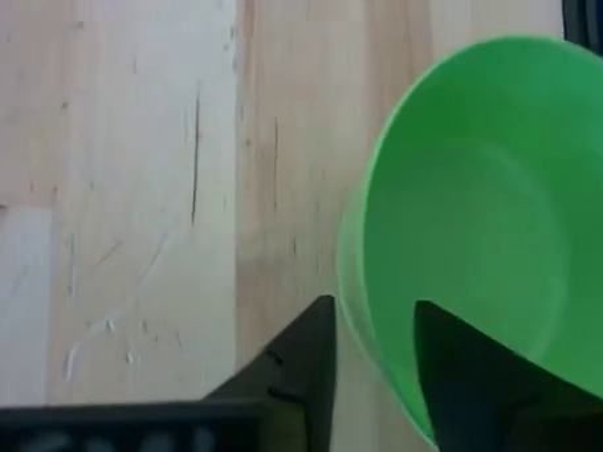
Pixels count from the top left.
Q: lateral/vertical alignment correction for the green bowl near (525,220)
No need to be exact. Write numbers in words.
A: right by fifty-nine millimetres and up by eight millimetres
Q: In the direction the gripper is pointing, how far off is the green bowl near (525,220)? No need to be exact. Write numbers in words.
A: fifty-eight millimetres
